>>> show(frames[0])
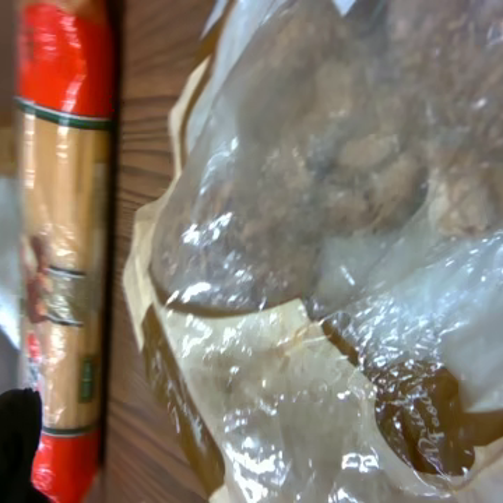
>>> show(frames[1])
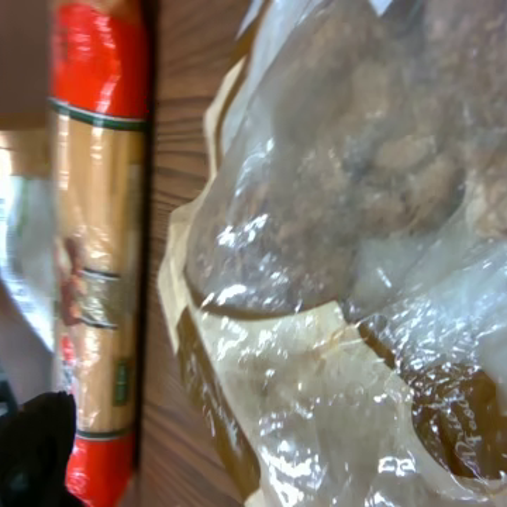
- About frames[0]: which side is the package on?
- left
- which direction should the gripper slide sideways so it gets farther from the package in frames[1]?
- right
